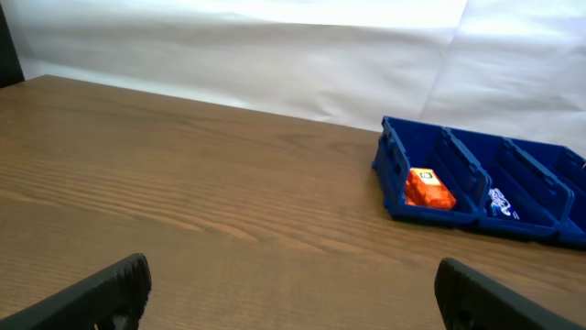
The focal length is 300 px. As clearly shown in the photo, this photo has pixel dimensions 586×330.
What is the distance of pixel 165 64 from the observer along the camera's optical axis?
1.958 feet

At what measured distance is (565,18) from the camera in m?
0.479

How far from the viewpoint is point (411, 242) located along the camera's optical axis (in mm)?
353

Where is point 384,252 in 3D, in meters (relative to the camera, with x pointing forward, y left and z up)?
(0.334, -0.110, -0.098)

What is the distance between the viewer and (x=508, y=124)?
576mm

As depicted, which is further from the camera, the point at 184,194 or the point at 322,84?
the point at 322,84

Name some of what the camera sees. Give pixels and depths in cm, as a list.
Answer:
- white backdrop (276, 55): 56.0 cm

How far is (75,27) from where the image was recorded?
1.907ft

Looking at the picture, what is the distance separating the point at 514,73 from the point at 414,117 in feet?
0.591

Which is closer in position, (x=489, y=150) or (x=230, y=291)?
(x=230, y=291)

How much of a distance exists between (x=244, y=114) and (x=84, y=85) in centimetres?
34.3

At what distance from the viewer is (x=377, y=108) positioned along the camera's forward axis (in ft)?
1.923

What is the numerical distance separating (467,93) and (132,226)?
1.945 ft

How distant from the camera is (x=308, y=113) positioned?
0.612 metres

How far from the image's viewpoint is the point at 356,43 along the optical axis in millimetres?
530

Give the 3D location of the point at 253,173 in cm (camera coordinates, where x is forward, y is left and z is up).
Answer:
(43.0, 4.8, -1.1)

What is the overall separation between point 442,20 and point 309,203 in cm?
38.6

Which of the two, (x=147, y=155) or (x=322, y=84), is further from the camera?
(x=322, y=84)
